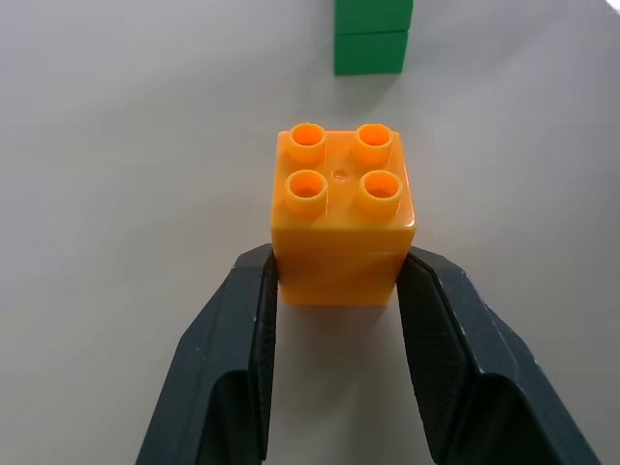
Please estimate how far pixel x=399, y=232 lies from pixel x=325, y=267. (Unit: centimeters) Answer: about 2.3 cm
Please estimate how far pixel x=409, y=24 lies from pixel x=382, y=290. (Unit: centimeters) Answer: about 11.3 cm
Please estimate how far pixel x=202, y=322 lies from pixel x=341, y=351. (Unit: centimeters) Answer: about 4.2 cm
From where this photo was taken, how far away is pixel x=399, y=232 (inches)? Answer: about 3.2 in
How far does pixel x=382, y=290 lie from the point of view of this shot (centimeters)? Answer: about 10.6 cm
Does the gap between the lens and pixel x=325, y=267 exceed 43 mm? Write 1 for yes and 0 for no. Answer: 1
